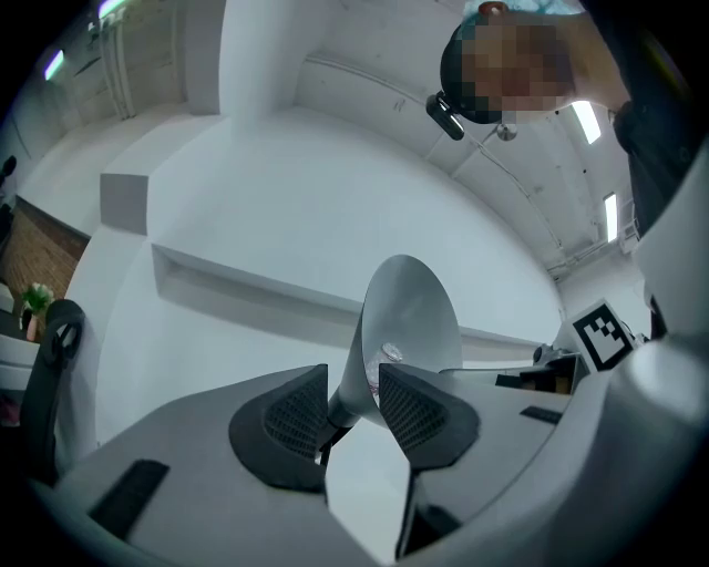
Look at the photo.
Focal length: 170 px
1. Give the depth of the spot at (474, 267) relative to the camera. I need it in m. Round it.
About 0.95 meters.
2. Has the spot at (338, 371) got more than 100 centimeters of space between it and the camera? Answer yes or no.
No.
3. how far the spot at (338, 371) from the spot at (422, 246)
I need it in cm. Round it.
About 70 centimeters.
